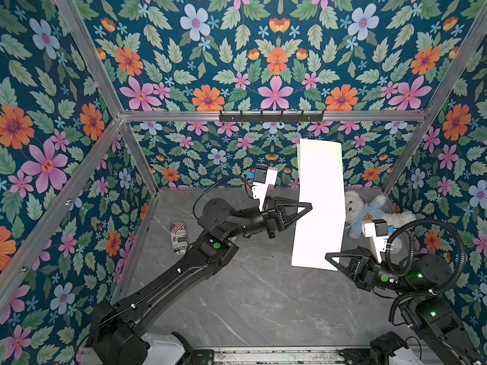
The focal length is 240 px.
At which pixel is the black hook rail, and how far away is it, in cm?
(241, 117), 94.1 cm
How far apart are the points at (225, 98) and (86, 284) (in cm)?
80.6
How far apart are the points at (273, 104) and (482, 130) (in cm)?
67.2
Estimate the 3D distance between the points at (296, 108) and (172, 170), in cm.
64.1
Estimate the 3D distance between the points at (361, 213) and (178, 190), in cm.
88.7
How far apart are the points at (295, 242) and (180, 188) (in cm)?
89.3
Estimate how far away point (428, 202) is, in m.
0.977
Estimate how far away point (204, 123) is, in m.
0.994
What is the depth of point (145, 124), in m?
0.989
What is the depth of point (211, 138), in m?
1.047
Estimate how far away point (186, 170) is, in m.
1.175
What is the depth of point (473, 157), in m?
0.775
